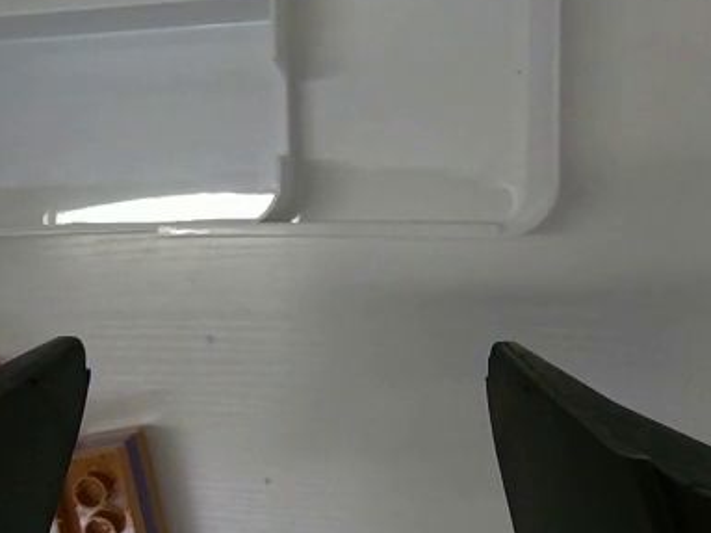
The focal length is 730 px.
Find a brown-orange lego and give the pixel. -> (114, 520)
